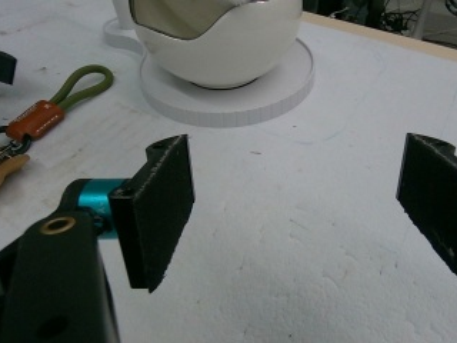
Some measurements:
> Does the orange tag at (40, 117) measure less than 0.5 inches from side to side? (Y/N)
N
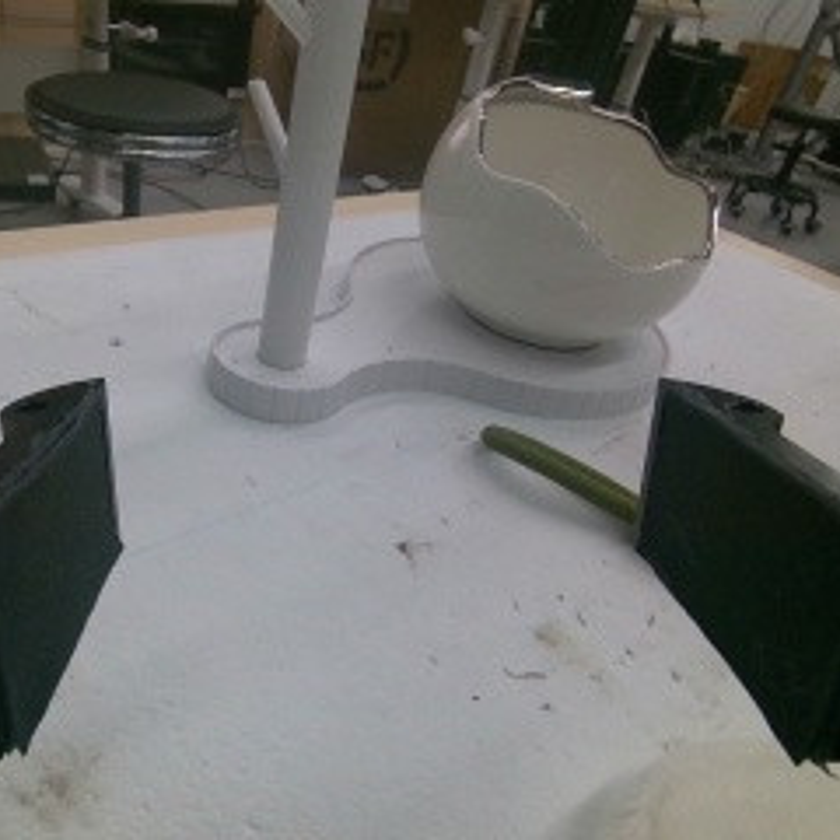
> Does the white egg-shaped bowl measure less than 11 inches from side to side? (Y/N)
Y
